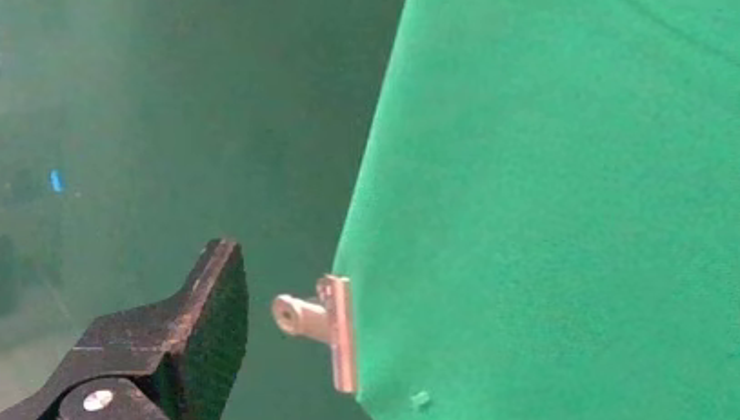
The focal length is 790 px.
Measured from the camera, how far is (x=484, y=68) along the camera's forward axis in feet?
1.091

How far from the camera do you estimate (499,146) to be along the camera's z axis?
0.339 metres

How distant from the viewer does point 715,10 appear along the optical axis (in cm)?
25.0

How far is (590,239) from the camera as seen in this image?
316 mm

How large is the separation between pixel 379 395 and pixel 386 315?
0.060 m

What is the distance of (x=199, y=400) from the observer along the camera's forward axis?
13.0cm

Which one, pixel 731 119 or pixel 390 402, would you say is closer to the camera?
pixel 731 119

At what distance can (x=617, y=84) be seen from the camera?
0.938 feet

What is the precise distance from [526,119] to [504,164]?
0.025 meters

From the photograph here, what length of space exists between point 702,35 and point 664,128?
0.036 m

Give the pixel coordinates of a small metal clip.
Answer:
[320, 326]

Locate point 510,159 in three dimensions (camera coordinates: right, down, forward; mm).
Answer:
(61, -22, 337)

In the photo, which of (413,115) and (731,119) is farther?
(413,115)

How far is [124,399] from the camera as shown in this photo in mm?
108

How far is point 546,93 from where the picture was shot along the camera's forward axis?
31.2 cm

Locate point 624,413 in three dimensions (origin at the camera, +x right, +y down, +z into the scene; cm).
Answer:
(11.0, 8.8, 32.9)

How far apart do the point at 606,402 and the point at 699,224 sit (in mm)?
99

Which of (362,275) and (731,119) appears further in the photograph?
(362,275)
